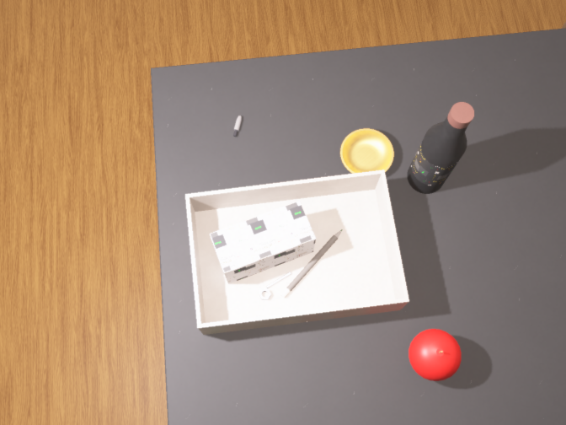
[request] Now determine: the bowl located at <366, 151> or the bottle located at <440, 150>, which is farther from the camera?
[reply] The bowl.
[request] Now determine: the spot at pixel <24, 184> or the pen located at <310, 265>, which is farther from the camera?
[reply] The spot at pixel <24, 184>.
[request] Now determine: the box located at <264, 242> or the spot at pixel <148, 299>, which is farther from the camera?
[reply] The spot at pixel <148, 299>.
